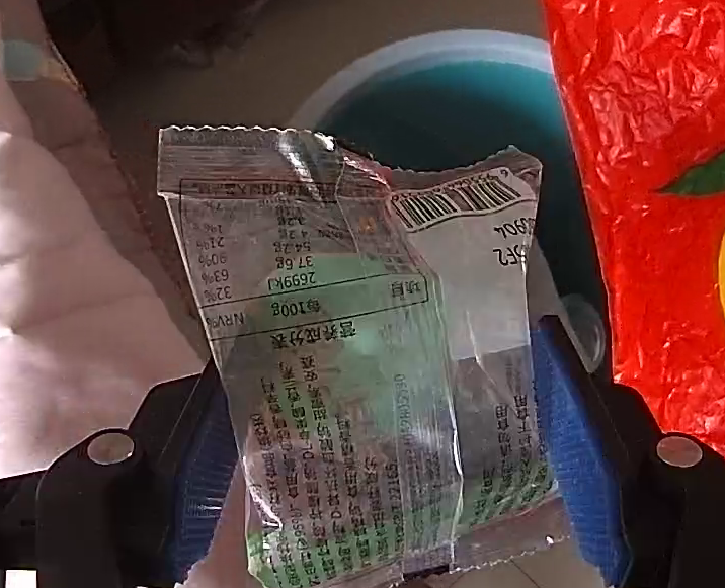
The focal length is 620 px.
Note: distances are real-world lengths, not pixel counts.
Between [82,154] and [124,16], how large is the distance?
1.196 ft

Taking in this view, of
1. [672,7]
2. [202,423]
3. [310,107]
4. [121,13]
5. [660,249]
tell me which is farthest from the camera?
[121,13]

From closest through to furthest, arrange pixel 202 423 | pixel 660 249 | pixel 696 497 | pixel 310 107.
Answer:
pixel 696 497
pixel 202 423
pixel 660 249
pixel 310 107

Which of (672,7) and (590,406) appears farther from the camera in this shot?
(672,7)

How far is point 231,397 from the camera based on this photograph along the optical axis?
0.328 feet

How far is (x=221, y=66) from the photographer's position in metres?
0.724

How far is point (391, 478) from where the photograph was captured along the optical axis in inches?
4.09

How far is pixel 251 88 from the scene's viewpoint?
72.4cm

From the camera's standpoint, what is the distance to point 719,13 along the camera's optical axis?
14.0 centimetres

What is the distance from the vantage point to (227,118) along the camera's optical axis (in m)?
0.710

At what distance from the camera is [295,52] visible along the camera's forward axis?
74.2 cm

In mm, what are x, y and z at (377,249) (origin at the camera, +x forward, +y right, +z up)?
(102, 2, 7)

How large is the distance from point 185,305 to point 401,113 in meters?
0.151

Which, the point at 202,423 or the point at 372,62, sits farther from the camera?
the point at 372,62

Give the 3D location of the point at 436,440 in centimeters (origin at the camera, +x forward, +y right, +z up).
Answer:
(10.2, 1.2, -2.5)

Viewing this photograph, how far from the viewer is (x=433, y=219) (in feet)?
0.349

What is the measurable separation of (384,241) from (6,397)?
121 millimetres

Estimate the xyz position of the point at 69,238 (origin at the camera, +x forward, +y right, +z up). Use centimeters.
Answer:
(17.7, -9.0, 1.4)

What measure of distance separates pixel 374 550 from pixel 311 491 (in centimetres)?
1.7

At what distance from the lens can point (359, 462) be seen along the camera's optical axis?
0.103 meters

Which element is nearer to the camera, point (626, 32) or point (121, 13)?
point (626, 32)

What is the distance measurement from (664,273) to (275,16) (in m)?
0.709

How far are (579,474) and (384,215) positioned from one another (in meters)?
0.053
